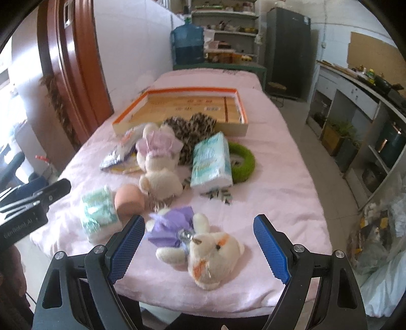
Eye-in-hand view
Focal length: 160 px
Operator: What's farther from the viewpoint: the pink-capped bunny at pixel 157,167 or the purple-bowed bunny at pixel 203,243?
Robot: That would be the pink-capped bunny.
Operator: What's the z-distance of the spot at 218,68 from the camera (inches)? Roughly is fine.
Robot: 45 inches or so.
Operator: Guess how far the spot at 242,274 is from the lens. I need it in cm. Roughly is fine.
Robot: The spot at 242,274 sits about 14 centimetres away.
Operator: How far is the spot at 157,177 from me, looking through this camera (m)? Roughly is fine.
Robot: About 0.19 metres from the camera.
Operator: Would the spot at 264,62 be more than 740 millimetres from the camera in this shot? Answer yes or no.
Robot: Yes
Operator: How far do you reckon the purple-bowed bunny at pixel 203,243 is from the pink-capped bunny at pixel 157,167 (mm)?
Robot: I'd say 114 millimetres.
